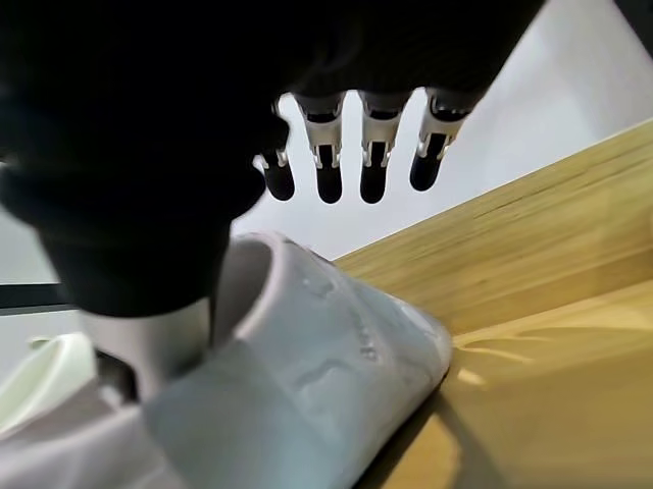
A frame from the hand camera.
distance camera the point at (393, 252)
Tell me briefly. Roughly 22.2 cm from the viewpoint.
please estimate depth for the point at (400, 405)
Answer in a sentence. It's 9.3 cm away.
Say how much deeper the point at (447, 247) sits than the point at (46, 138). Answer in a sentence. I'd say 16.6 cm.
Of the two, the point at (340, 430) and the point at (410, 439), which one is farther back? Tell me briefly. the point at (410, 439)
